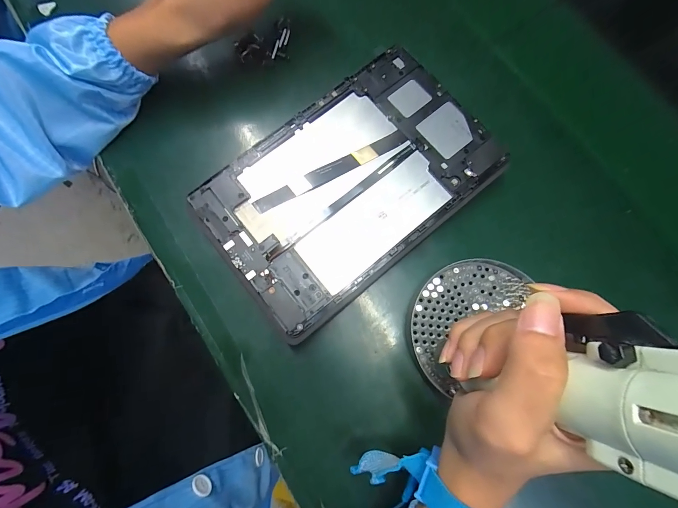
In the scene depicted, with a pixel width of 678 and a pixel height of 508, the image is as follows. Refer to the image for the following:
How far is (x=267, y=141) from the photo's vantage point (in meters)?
0.266

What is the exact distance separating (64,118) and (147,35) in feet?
0.343

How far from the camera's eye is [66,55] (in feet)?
0.795

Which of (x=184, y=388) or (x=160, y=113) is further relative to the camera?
(x=184, y=388)

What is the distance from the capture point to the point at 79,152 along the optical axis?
0.290 m

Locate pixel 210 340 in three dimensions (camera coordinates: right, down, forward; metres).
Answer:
(-0.108, 0.073, 0.261)

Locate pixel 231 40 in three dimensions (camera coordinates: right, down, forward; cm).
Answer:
(-10.7, -21.2, 30.6)

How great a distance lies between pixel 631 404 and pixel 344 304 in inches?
6.81

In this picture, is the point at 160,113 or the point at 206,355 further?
the point at 206,355

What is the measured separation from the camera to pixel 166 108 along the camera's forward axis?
33.0 cm

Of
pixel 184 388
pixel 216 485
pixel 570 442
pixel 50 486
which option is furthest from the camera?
pixel 184 388

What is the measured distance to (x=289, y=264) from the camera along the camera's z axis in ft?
0.808

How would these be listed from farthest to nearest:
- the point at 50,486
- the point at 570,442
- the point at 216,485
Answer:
1. the point at 216,485
2. the point at 50,486
3. the point at 570,442

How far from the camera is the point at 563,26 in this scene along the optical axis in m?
0.552

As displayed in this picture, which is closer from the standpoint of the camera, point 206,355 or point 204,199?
point 204,199

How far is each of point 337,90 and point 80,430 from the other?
41.3 cm

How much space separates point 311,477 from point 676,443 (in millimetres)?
226

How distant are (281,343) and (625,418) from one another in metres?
0.212

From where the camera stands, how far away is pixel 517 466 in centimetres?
14.1

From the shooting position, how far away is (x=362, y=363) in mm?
257

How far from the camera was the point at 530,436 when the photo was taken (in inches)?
4.75

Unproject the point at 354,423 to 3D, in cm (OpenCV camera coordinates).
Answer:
(1.3, 13.6, 24.8)

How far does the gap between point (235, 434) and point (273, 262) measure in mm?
249
